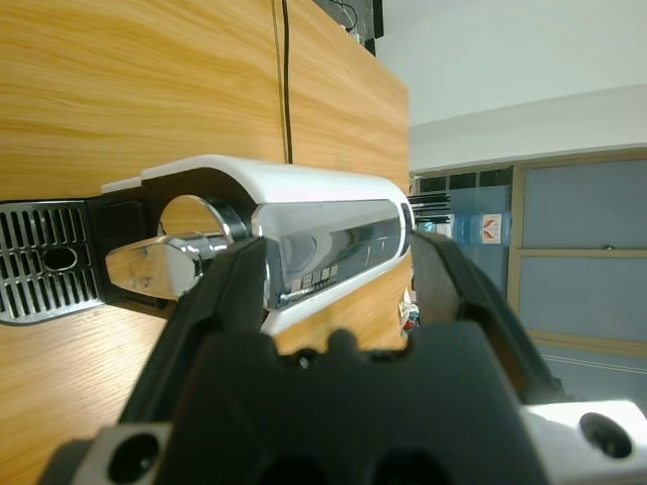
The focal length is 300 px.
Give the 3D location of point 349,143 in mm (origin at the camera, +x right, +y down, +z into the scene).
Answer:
(39, -240, 610)

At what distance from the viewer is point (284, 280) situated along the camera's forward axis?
0.14m

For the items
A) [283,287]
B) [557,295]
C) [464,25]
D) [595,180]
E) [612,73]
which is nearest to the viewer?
[283,287]

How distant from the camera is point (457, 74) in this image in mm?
1713

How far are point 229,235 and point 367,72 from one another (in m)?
0.67

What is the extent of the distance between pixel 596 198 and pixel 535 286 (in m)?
0.69

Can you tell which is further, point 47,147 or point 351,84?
point 351,84

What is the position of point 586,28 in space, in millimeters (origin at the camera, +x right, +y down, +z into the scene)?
(1243, -1129, 1385)

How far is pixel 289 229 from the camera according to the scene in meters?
0.14

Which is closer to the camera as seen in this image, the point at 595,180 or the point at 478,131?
the point at 478,131

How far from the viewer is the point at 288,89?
447 mm

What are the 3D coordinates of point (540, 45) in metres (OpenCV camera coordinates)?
(1.075, -1.105, 1.500)

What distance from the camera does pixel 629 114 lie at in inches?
54.73

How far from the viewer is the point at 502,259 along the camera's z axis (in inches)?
87.38

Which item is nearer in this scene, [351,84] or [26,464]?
[26,464]

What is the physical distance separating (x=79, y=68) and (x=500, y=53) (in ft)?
6.57

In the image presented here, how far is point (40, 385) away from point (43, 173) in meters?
0.16

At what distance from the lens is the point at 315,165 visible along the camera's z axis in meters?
0.52

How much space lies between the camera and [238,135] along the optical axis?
0.37 metres

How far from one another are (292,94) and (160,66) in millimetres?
208

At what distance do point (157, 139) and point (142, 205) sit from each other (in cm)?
15.2

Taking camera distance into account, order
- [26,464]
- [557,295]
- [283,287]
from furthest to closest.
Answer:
[557,295]
[26,464]
[283,287]

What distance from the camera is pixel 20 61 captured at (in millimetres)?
201
